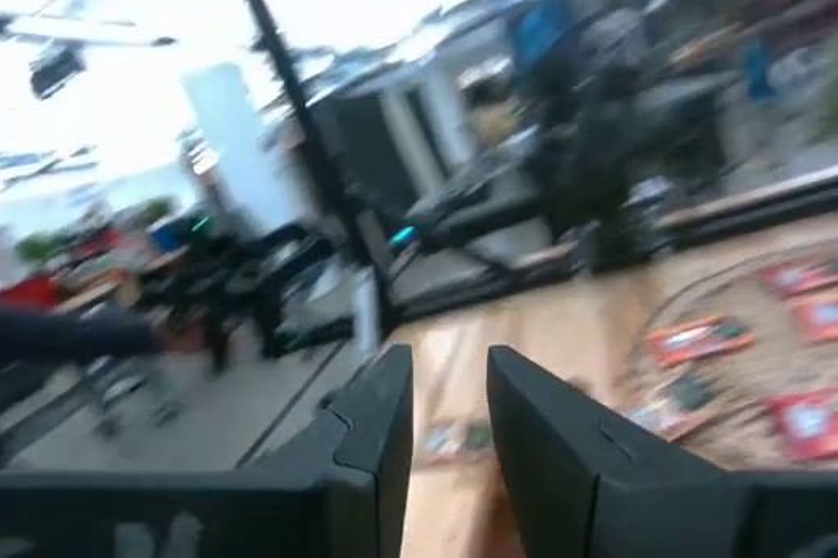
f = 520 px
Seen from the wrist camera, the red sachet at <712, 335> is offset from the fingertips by 10.6 inches right.
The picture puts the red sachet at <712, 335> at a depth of 18.3 inches.
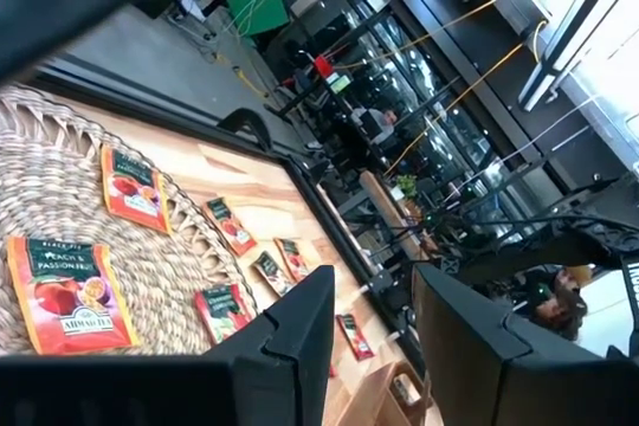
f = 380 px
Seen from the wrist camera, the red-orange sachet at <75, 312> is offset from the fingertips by 6.6 inches left.
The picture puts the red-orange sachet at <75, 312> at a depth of 8.8 inches.
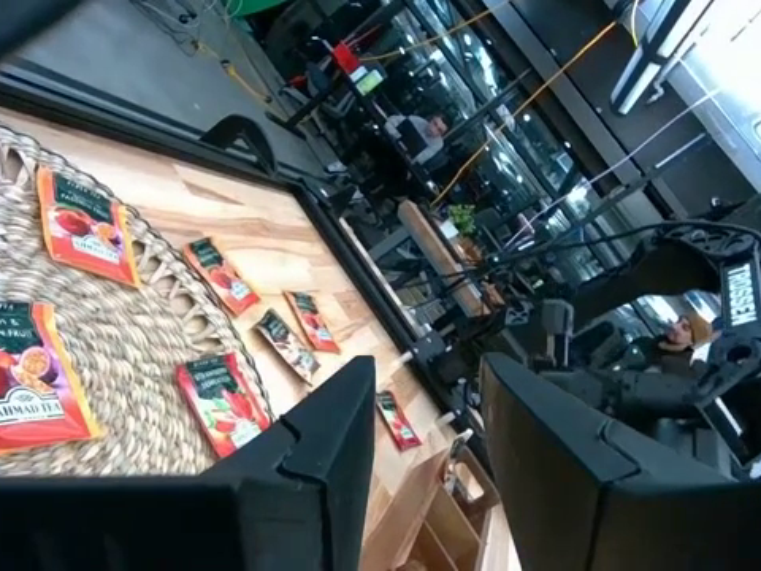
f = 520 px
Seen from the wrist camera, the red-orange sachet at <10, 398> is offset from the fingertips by 6.7 inches left.
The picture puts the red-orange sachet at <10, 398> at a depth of 8.5 inches.
